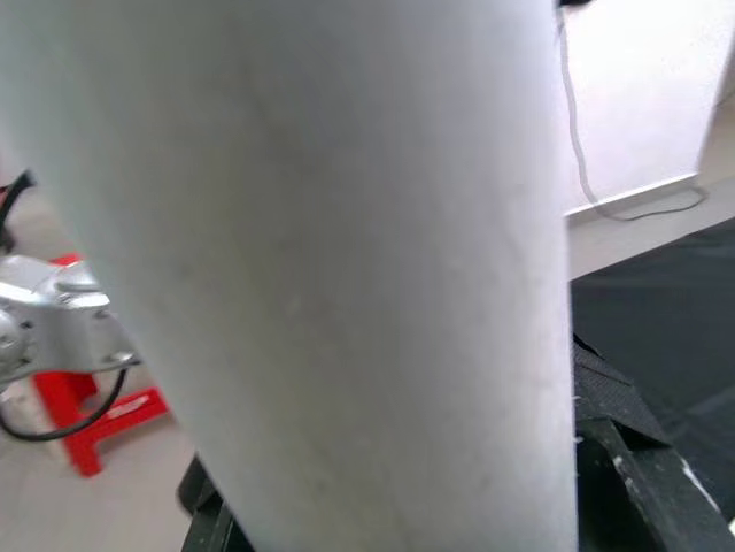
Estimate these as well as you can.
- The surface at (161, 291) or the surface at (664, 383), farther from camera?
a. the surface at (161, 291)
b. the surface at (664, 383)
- b
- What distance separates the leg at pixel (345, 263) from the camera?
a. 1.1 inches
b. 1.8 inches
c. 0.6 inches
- b
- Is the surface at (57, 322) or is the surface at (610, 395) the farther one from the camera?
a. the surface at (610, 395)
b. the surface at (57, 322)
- b
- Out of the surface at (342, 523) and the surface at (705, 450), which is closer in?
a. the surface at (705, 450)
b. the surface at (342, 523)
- b
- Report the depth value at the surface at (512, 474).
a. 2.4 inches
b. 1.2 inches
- a
